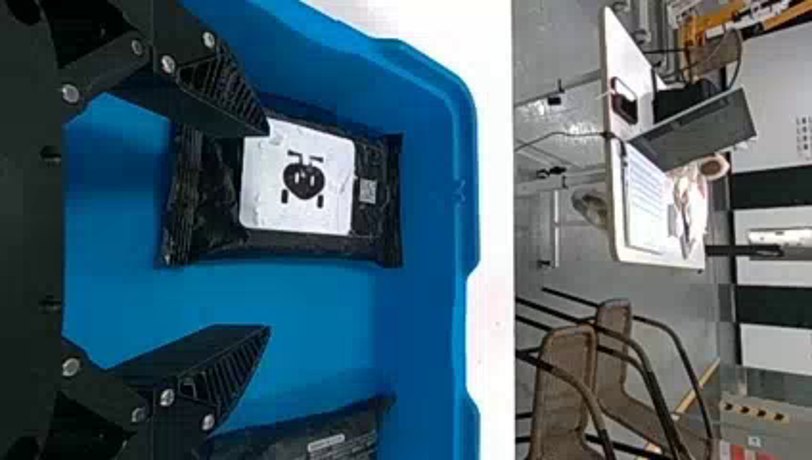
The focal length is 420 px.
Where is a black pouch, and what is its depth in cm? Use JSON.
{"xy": [292, 192], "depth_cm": 21.5}
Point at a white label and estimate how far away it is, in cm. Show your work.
Location: (299, 160)
Edge pixels: (294, 230), (301, 126)
Apparent span = √((301 − 294)² + (230 − 126)²) = 104 px
Real span ≈ 5.5 cm
Depth = focal length × real span / apparent span = 420 × 5.5 / 104 = 22.2 cm
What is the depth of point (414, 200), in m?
0.280
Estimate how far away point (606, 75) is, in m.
0.928
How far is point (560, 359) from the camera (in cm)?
132.6
